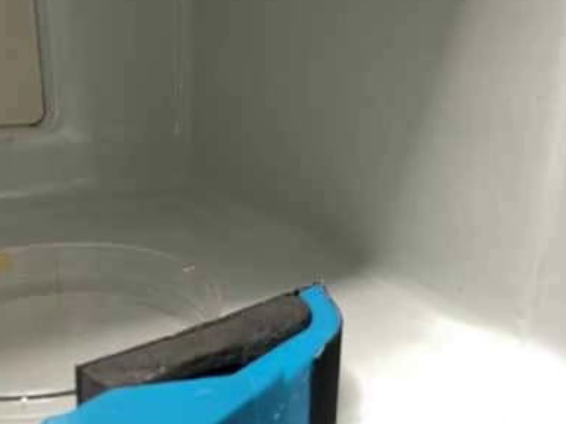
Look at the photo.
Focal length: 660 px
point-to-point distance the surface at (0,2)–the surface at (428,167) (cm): 21.4
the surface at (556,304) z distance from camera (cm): 18.7
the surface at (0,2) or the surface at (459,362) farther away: surface at (0,2)
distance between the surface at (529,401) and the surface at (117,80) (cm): 25.2
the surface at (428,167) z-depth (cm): 22.1
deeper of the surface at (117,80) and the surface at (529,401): surface at (117,80)
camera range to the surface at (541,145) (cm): 18.4
